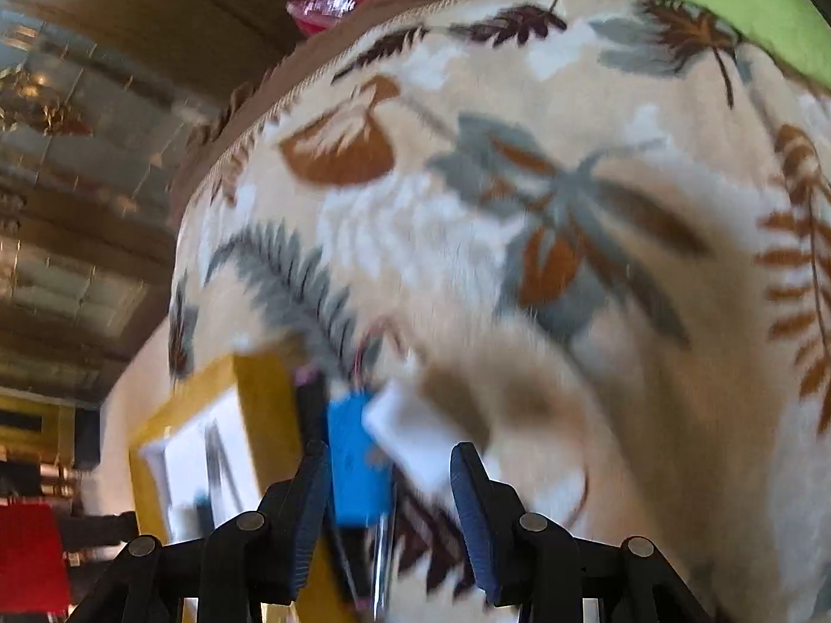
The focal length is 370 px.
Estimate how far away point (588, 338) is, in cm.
14.2
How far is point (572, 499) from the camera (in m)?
0.136
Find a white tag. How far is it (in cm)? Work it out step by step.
Location: (401, 421)
Edge pixels: (392, 458), (440, 411)
Size in the image = √((440 - 392)² + (458 - 411)²) = 67 px
Physical size ≈ 2.8 cm
Distance = focal length · physical size / size in the image = 370 · 2.8 / 67 = 15.5 cm
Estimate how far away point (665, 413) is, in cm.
12.1
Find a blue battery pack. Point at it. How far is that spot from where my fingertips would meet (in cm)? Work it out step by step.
Where the fingertips would meet: pixel (392, 468), depth ≈ 12.9 cm
Blue battery pack: pixel (361, 470), depth ≈ 17.9 cm
Forward = object depth - fingertip depth = 17.9 - 12.9 = 5.0 cm
Right of the fingertips ≈ -1.5 cm
Down from the fingertips ≈ 1.5 cm
Straight-line distance = √(forward² + right² + down²) = √(5.0² + (-1.5)² + 1.5²) = 5.4 cm
